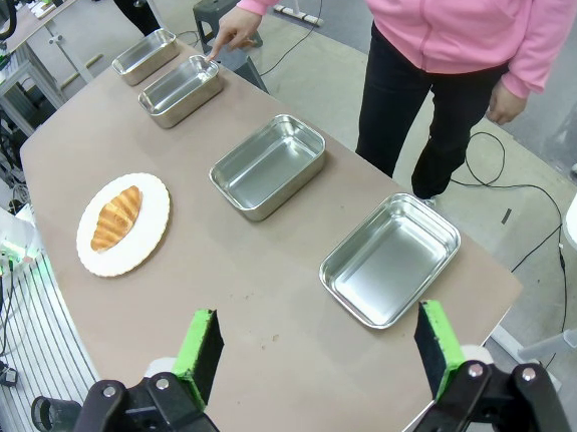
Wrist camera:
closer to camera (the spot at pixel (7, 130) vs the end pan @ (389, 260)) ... the end pan @ (389, 260)
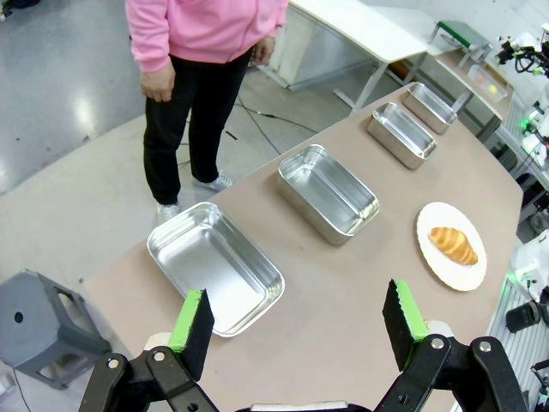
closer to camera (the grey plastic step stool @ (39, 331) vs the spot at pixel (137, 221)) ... the grey plastic step stool @ (39, 331)
